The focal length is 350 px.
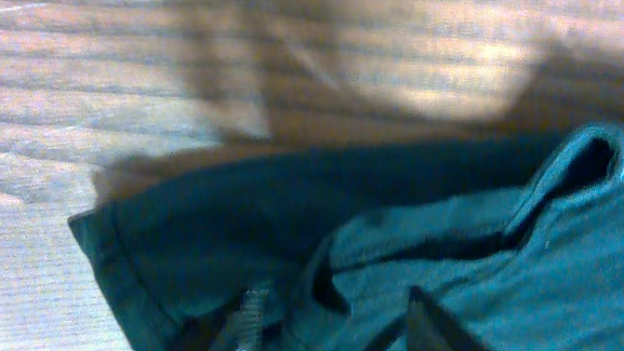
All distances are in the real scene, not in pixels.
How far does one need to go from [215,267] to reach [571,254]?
161 mm

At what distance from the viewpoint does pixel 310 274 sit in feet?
0.470

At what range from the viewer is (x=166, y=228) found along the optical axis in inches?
5.44

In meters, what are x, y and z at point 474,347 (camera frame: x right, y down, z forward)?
(0.029, 0.031, 0.061)

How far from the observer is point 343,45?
13.1 centimetres

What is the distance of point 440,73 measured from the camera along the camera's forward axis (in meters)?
0.138

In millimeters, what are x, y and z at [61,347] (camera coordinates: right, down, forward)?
(-118, 81, 166)

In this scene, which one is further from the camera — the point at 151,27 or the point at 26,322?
the point at 26,322

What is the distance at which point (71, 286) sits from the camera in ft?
0.511

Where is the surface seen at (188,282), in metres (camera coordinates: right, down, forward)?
(-0.048, 0.042, 0.137)

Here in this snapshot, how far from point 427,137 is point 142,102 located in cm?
11.3

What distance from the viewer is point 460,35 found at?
133 mm

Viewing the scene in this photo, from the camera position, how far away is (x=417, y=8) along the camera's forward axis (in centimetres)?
12.9

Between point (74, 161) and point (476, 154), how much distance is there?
0.161m

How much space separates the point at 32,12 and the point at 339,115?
0.109 m

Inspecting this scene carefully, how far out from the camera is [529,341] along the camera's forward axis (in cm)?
17.5

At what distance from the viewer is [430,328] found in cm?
6.8

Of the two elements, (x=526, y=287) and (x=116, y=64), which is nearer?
(x=116, y=64)

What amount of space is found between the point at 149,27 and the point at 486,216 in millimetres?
149

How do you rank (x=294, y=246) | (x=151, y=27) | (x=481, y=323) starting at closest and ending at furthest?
(x=151, y=27), (x=294, y=246), (x=481, y=323)

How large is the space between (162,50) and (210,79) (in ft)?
0.061

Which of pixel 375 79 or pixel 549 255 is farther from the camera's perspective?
pixel 549 255

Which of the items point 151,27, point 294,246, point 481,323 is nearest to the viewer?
point 151,27
